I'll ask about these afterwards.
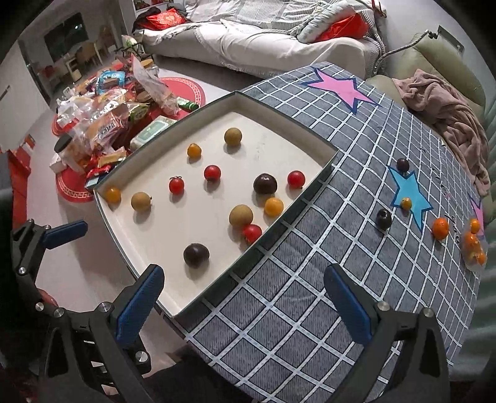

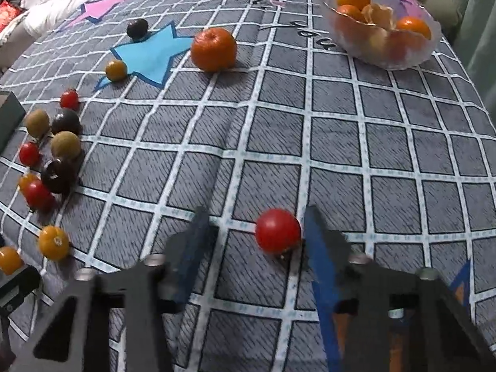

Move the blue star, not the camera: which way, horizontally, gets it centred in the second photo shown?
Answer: Right
